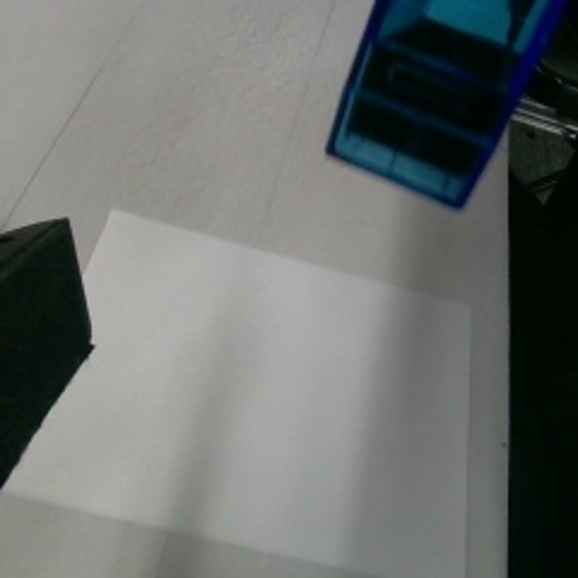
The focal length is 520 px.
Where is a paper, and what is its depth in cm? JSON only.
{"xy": [256, 425], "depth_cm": 17.4}
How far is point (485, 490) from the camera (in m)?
0.179
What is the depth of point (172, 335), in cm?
18.3
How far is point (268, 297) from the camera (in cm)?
19.7
